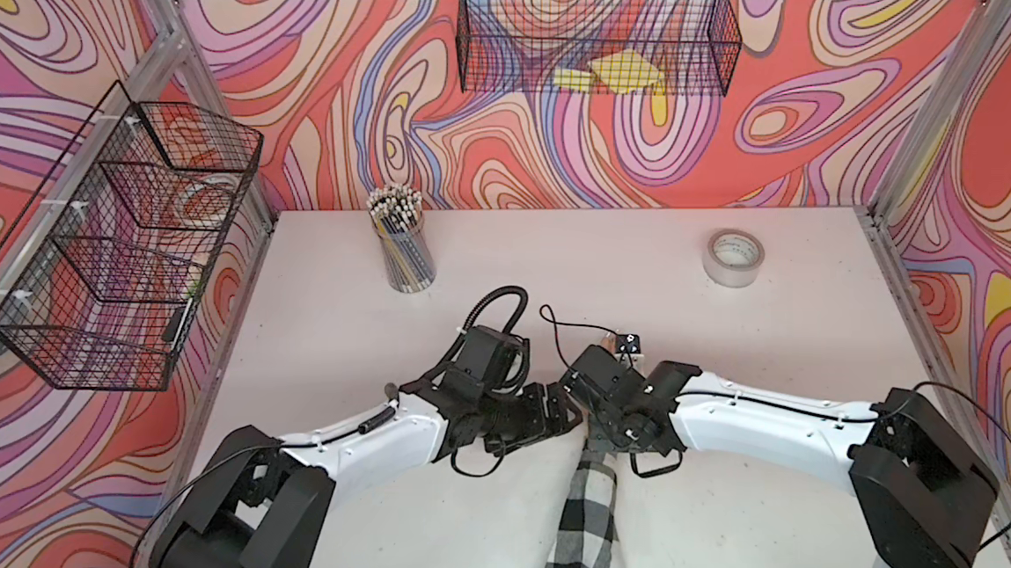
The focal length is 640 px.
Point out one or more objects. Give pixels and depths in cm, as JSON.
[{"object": "yellow sticky notes", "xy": [625, 70], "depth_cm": 92.6}]
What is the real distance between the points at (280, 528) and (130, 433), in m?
0.548
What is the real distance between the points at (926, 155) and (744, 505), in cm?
71.1
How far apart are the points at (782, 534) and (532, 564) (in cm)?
33.2
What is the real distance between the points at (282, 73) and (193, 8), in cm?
14.7
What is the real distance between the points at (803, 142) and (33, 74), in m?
1.125
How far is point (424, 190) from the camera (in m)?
1.221
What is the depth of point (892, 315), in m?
1.102
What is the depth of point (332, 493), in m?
0.465
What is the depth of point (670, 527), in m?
0.862
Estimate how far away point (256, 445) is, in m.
0.478
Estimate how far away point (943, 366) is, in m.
1.072
